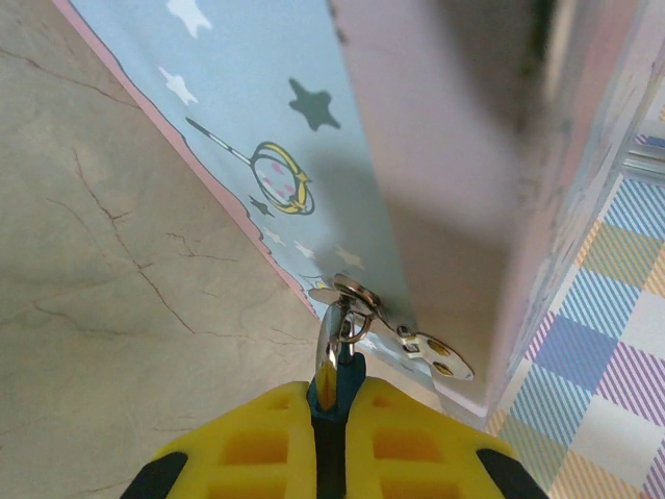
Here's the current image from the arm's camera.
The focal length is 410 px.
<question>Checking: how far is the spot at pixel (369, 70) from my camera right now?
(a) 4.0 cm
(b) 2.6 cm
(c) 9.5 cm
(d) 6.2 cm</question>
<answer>(a) 4.0 cm</answer>
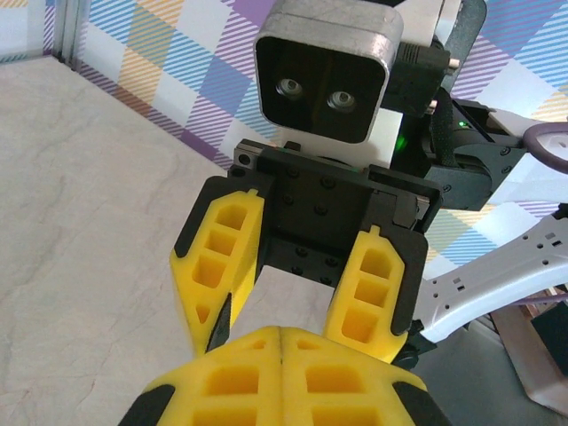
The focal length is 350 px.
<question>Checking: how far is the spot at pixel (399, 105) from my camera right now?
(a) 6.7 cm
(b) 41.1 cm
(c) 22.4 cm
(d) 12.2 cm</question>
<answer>(d) 12.2 cm</answer>
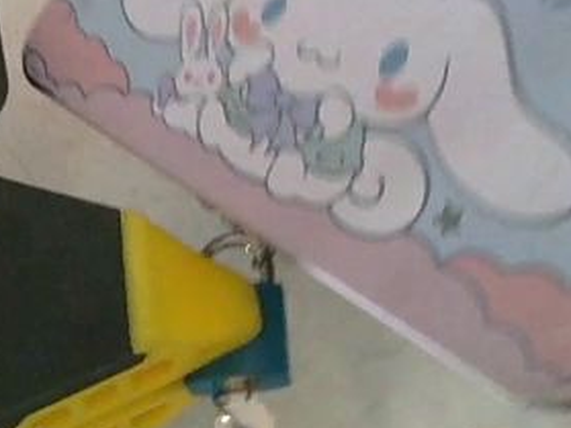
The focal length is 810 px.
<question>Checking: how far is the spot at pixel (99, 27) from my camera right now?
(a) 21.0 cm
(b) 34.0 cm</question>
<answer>(a) 21.0 cm</answer>
